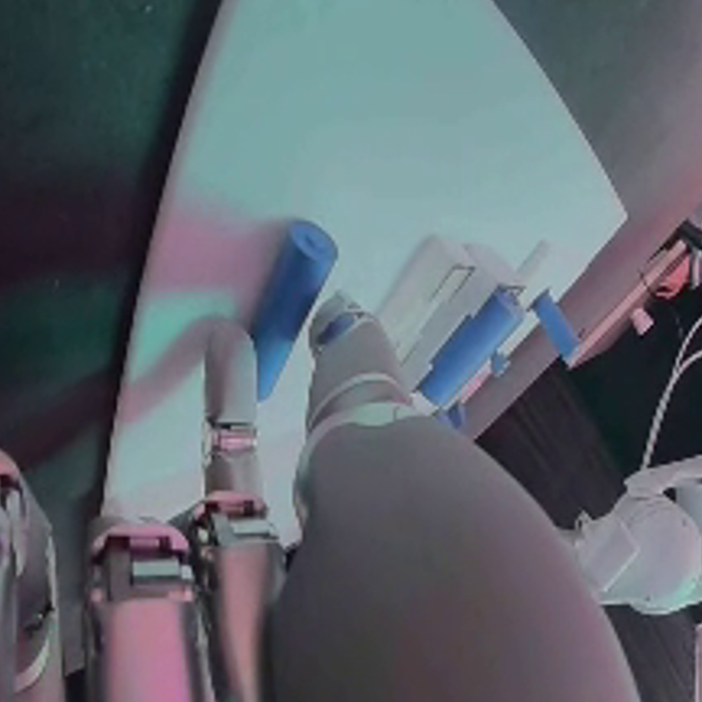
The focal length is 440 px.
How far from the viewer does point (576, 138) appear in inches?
7.24

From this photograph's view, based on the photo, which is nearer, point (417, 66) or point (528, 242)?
point (417, 66)

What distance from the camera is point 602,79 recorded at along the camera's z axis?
0.166 metres

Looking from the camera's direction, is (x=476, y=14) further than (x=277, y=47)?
Yes

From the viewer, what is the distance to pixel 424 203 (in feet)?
0.489

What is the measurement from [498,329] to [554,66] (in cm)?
9.6

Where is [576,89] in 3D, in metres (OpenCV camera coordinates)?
(0.091, -0.088, 0.159)

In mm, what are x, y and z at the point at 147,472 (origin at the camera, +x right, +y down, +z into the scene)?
(-77, 35, 150)

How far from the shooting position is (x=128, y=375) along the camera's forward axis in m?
0.113

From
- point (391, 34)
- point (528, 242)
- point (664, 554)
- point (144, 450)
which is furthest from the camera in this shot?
point (664, 554)

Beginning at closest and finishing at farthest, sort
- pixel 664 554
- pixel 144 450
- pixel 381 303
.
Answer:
pixel 144 450, pixel 381 303, pixel 664 554

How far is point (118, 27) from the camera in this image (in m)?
0.062

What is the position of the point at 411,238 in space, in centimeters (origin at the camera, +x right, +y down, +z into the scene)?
(2.2, -3.3, 16.0)

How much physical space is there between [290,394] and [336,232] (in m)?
0.073

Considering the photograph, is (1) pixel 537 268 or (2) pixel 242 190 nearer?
(2) pixel 242 190

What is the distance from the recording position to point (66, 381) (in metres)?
0.102

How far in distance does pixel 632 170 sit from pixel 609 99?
0.391 ft

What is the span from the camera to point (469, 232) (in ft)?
0.607

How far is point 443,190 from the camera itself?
151mm

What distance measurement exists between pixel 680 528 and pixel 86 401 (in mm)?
420

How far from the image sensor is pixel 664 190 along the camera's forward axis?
0.376 metres

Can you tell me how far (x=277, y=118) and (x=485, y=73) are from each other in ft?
0.221

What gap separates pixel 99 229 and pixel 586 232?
30.6 cm
